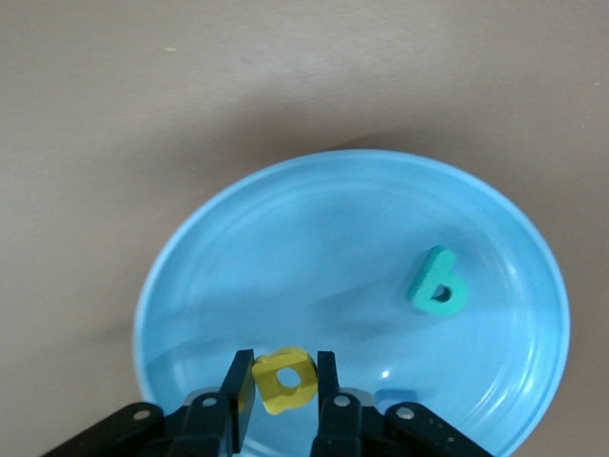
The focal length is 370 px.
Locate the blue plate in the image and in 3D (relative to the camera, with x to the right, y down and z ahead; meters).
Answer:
[314, 238], at (0.003, 0.003, 0.172)

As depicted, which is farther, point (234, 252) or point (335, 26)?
point (234, 252)

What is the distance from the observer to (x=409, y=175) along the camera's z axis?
0.497 feet

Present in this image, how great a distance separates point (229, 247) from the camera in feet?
0.556

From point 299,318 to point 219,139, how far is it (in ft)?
0.307

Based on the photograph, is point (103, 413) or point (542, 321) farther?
point (103, 413)

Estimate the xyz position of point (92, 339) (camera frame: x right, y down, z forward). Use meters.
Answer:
(-0.114, 0.056, 0.193)

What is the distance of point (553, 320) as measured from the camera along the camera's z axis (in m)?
0.167

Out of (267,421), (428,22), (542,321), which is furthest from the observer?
(267,421)

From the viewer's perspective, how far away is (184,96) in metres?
0.157

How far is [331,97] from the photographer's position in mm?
158

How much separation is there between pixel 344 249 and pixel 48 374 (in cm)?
17.6

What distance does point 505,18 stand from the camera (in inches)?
5.86

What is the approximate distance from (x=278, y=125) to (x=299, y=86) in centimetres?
1.8

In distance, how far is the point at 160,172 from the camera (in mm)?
167

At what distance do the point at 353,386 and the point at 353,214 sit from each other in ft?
0.309

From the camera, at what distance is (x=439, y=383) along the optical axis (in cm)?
19.5

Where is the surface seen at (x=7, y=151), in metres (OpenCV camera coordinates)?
(-0.134, -0.036, 0.163)
